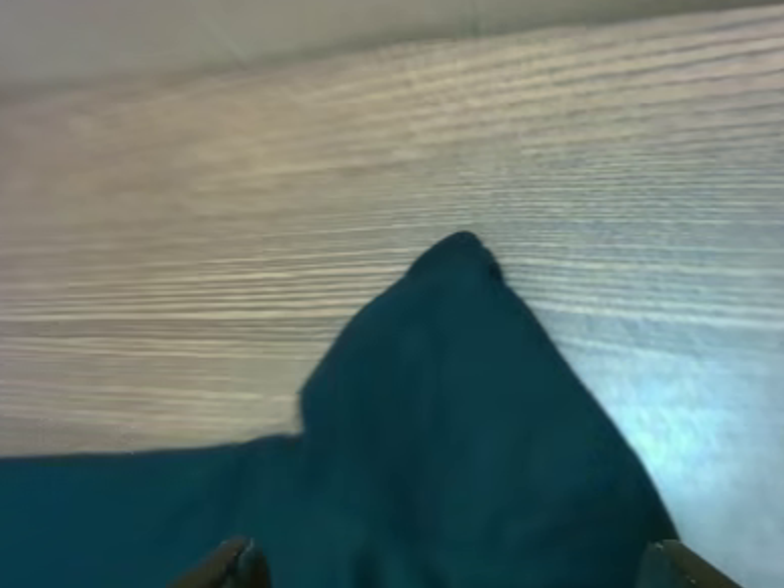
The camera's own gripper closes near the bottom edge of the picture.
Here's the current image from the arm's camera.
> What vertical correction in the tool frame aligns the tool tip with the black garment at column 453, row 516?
113 mm down
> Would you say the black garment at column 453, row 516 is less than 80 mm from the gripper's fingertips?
no
